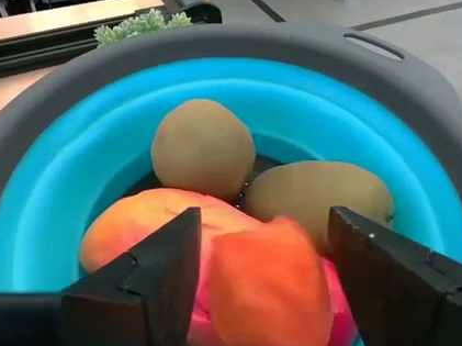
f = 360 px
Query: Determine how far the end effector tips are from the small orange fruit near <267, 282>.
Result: It's 0.7 in.
